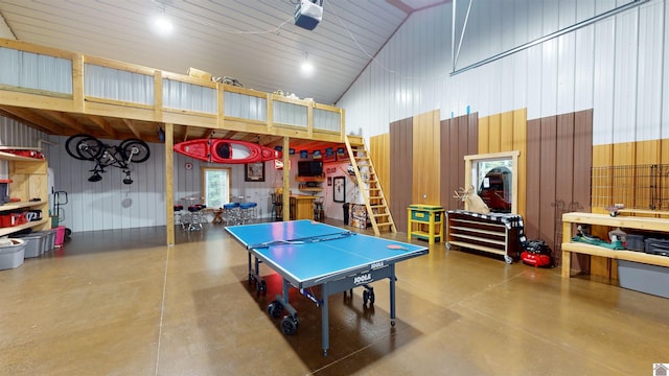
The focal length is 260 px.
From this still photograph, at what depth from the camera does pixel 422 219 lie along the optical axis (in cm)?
593

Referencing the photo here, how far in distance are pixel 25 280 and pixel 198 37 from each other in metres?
5.75

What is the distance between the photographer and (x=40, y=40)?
5.74m

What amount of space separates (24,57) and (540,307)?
7.85m

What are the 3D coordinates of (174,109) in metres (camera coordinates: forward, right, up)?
(5.28, -3.22, 1.58)

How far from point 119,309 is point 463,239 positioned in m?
5.70

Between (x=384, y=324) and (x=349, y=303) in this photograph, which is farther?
(x=349, y=303)

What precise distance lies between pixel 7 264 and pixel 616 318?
7.92m

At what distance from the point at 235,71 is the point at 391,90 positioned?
4.57 meters

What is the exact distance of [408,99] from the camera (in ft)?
22.4

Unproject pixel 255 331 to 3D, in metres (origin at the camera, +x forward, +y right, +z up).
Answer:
(2.42, -0.73, -1.32)

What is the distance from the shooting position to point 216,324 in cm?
254

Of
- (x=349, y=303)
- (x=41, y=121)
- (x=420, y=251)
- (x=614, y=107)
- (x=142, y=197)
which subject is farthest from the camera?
(x=142, y=197)

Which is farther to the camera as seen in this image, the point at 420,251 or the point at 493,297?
the point at 493,297

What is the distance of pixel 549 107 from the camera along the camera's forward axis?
4375 millimetres

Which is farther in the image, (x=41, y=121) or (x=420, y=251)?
(x=41, y=121)

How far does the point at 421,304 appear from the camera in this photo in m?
2.95

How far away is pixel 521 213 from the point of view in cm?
477

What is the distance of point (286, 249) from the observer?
253cm

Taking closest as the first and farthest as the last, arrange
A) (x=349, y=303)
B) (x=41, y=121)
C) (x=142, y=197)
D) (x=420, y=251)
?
(x=420, y=251), (x=349, y=303), (x=41, y=121), (x=142, y=197)

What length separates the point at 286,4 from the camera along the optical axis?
598cm

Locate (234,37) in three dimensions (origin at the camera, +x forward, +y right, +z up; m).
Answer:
(6.62, -2.51, 3.80)

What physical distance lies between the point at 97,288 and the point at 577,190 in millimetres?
6948
